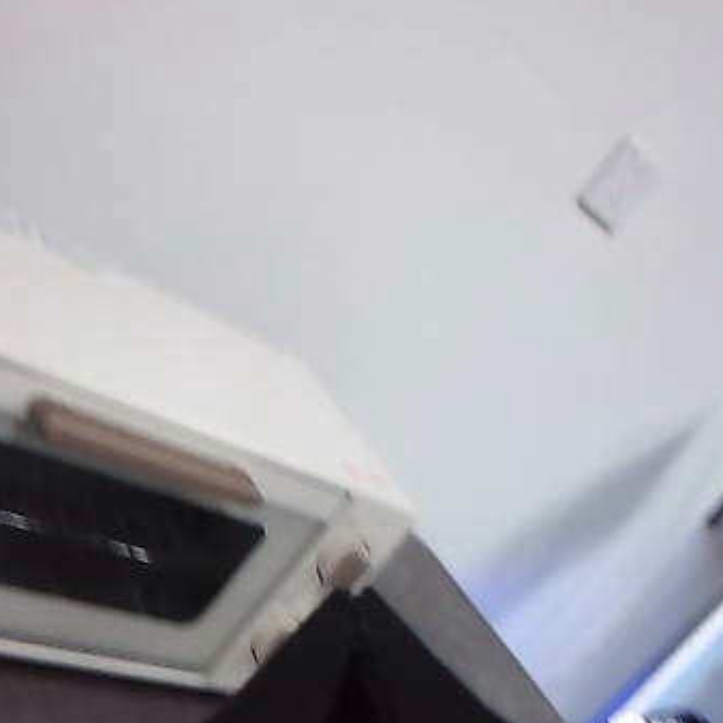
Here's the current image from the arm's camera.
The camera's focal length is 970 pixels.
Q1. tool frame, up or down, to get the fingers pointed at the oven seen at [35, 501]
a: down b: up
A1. a

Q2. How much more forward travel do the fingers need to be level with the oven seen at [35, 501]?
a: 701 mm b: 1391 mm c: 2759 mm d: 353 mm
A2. d

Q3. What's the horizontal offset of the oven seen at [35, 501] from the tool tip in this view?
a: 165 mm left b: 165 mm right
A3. a

